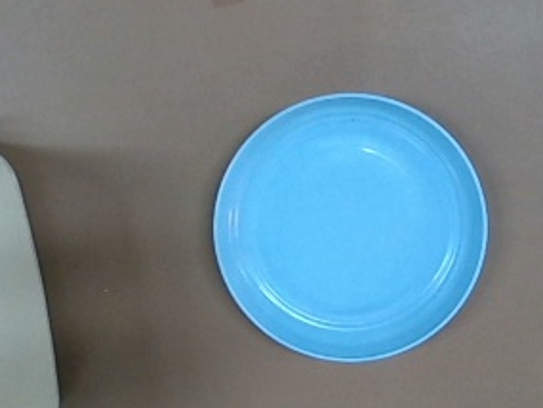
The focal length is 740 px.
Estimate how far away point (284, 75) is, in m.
0.55
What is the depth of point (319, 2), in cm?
54.4
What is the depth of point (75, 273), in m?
0.58
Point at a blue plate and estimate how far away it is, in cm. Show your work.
Position in the image: (349, 224)
Opposite edges: (256, 323), (447, 131)
Span in pixels = √((447 - 256)² + (323 - 131)²) = 271 px
Real span ≈ 19.9 cm
Depth = focal length · real span / span in pixels = 740 · 19.9 / 271 = 54.3 cm
